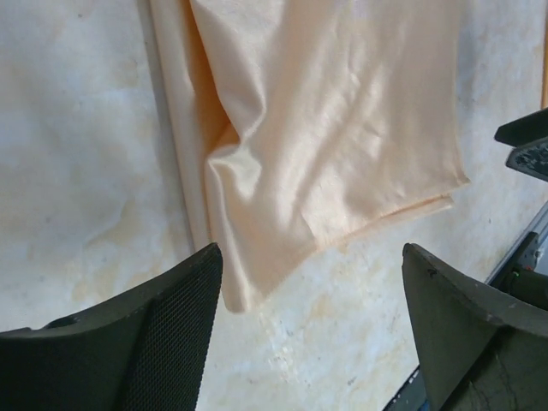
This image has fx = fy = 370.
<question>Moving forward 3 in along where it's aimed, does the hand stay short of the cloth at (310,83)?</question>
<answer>yes</answer>
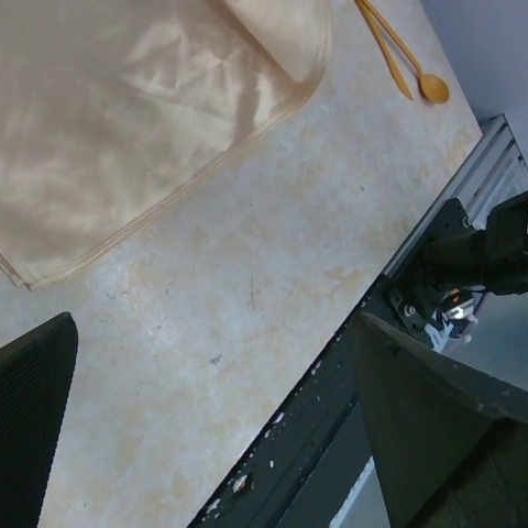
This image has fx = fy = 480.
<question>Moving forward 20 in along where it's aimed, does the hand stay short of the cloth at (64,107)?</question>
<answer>no</answer>
